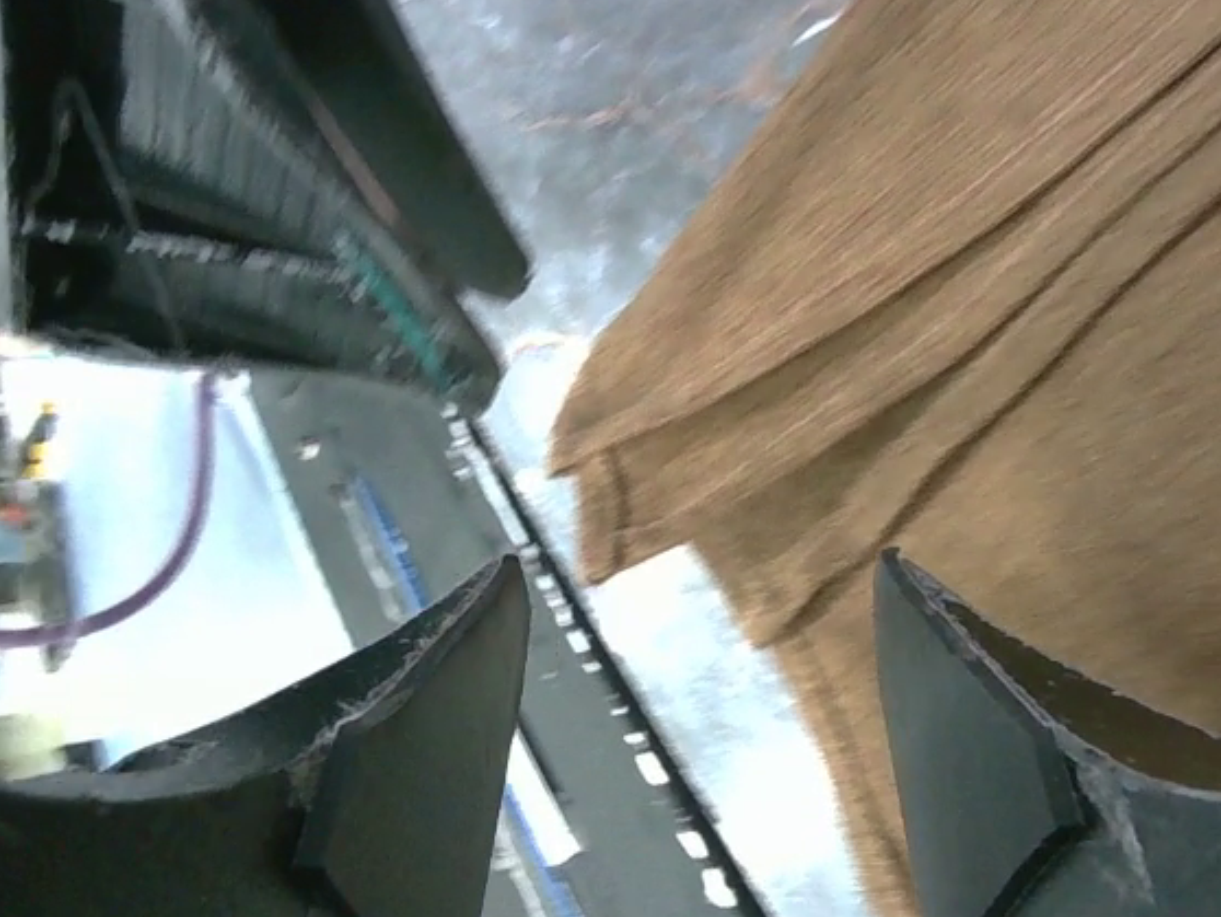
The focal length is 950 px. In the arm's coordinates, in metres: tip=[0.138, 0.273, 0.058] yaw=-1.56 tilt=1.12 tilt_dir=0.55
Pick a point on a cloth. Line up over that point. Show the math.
Cloth: pixel (1134, 316)
Going straight down, the gripper lands at: (893, 557)
Gap right in the image ≈ 0.046 m
Gap up in the image ≈ 0.042 m
Image right, in the arm's axes = (cos(yaw), sin(yaw)) = (cos(-1.56), sin(-1.56)) = (0.011, -1.000)
Image up, in the arm's axes = (-sin(yaw), cos(yaw)) = (1.000, 0.011)
Move = gap right × image right + gap up × image up = 0.046 × (0.011, -1.000) + 0.042 × (1.000, 0.011) = (0.043, -0.046) m
Target = tip + move = (0.138, 0.273) + (0.043, -0.046) = (0.181, 0.227) m
Distance to move = √(0.043² + (-0.046)²) = 0.063 m
Lined up to begin with (within 0.02 m)? 0.063 ≥ 0.02, so no
